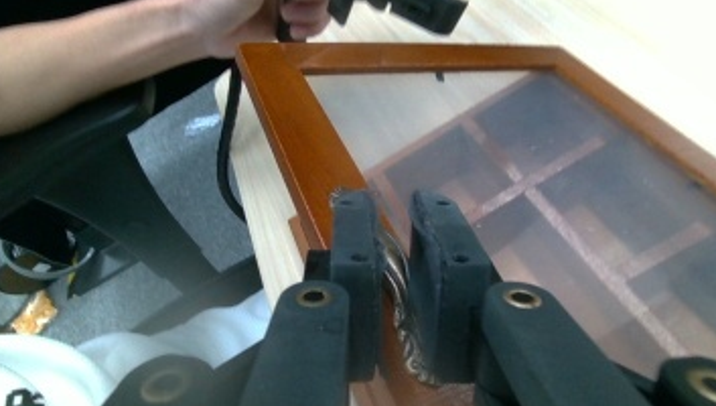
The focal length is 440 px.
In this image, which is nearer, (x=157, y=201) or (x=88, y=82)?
(x=88, y=82)

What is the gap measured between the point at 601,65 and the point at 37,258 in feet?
5.55

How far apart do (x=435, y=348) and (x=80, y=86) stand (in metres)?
0.37

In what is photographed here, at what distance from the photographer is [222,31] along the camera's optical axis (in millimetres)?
310

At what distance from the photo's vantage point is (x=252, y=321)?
40.0 centimetres

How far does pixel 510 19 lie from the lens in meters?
0.38

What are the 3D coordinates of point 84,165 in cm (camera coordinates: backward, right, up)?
(-39.7, -25.1, 3.4)

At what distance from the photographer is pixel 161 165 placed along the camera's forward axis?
172.8 centimetres

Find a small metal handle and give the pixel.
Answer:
[400,301]

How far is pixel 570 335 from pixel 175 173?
5.801 feet

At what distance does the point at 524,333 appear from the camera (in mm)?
63

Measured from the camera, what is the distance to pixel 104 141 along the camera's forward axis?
1.206ft

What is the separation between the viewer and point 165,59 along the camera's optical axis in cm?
33.4

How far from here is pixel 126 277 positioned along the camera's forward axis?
1.46 m

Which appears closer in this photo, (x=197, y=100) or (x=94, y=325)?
(x=94, y=325)

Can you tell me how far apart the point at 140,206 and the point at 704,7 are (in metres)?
0.52

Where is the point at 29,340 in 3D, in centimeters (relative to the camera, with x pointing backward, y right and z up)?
(-35.9, -27.3, -11.4)

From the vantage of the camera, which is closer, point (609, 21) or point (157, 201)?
point (609, 21)
